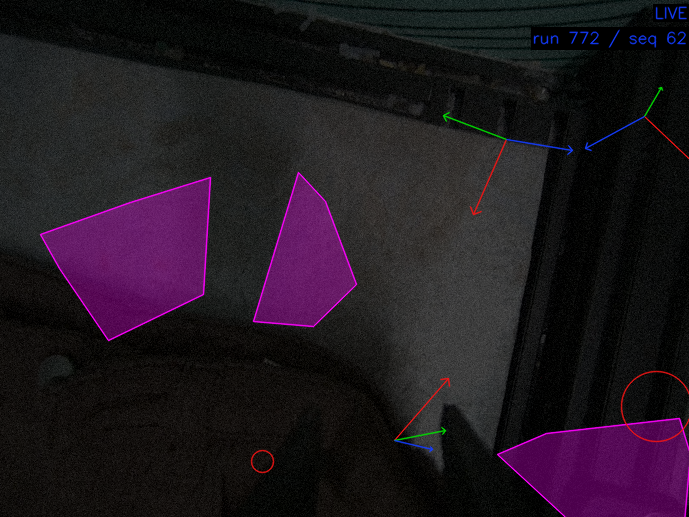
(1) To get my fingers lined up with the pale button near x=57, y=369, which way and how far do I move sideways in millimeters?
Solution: left: 138 millimeters
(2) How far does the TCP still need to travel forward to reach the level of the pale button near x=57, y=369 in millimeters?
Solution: 31 millimeters
